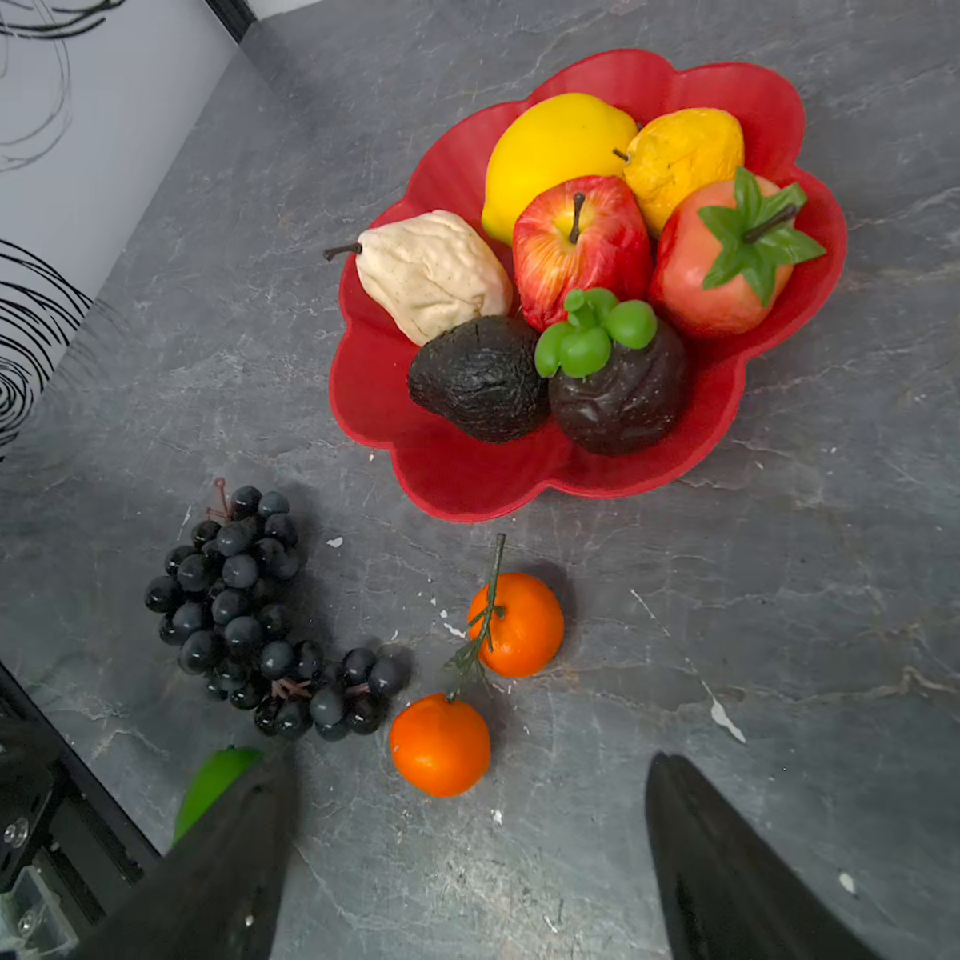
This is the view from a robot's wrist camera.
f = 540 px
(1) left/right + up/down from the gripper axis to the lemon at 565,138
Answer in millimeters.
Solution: 54 to the right; 108 up
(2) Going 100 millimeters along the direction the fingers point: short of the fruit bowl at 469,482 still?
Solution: yep
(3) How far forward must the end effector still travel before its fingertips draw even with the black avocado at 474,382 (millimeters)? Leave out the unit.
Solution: 183
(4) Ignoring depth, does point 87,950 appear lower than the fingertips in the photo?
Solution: yep
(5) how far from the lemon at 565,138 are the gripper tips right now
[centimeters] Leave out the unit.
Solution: 27.7
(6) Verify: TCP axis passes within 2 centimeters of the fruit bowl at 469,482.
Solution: nope
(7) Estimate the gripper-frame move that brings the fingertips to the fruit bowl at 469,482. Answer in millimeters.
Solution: 5 to the right; 32 down; 170 forward
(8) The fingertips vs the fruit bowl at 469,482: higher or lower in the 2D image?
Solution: lower
